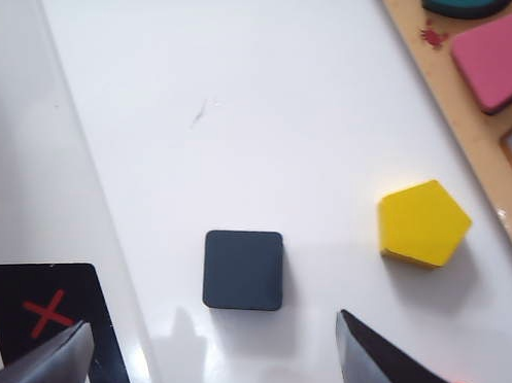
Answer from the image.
* **the yellow pentagon offset above or below gripper aim (wrist camera) (cm):** up by 0.9
* **forward distance from the fingertips along the gripper's pointing direction to the wooden puzzle board @ (479, 131) (cm):** 7.9
* **fingers-to-wooden puzzle board @ (479, 131) vertical offset, tool frame (cm):** up by 4.2
* **the yellow pentagon lateral side vs the fingertips:** right
* **range to the cube @ (241, 259) from gripper tips (cm):** 5.7
* **the yellow pentagon forward distance from tips along the gripper's pointing direction (cm):** 5.9
* **the wooden puzzle board @ (479, 131) lateral side vs the fingertips:** right
